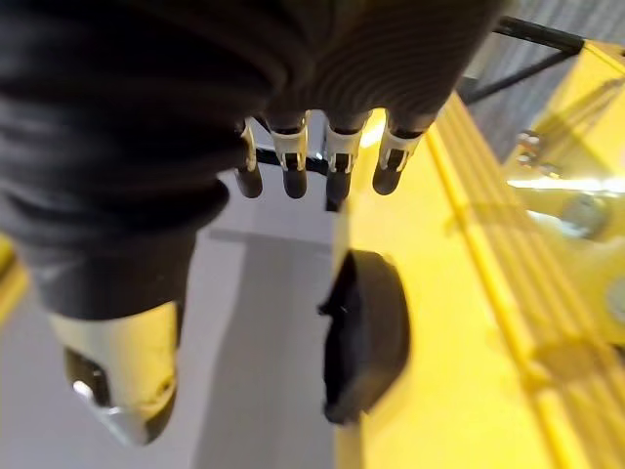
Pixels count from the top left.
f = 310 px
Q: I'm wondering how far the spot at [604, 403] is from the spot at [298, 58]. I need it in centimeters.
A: about 22.2 centimeters
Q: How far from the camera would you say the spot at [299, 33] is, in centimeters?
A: about 6.1 centimeters
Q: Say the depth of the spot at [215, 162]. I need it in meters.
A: about 0.070 meters
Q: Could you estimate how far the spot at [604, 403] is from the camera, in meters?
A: about 0.160 meters
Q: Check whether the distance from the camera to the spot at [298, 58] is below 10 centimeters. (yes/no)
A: yes
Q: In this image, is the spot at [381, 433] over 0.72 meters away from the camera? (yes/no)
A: no
